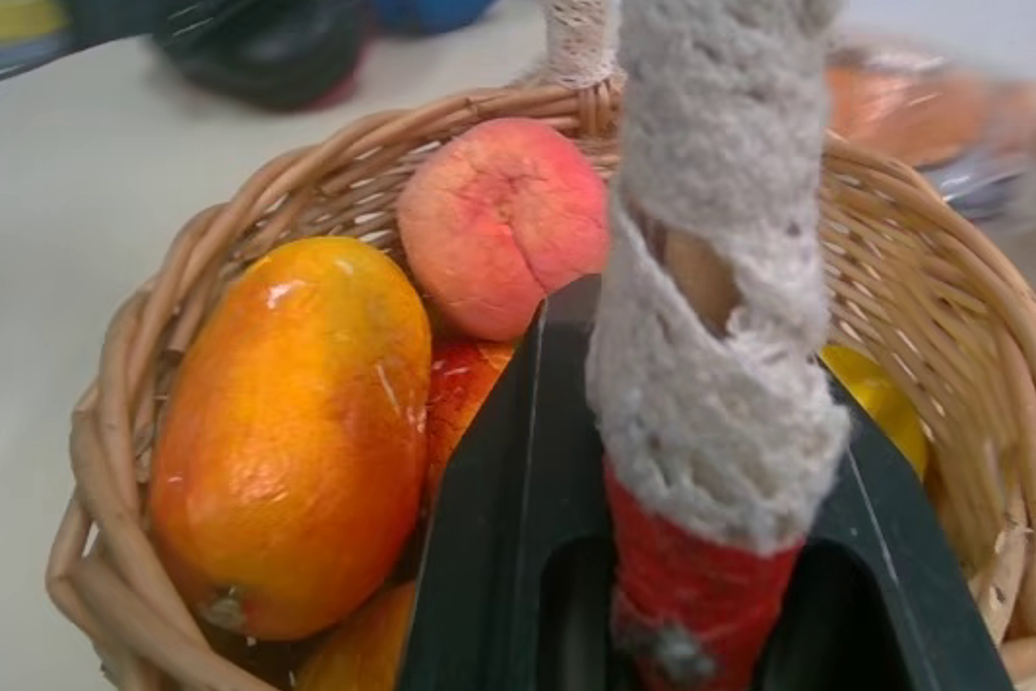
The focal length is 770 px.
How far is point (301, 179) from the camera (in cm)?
22.9
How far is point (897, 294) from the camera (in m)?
0.23
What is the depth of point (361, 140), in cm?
23.9
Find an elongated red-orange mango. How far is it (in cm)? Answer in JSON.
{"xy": [291, 433], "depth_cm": 15.3}
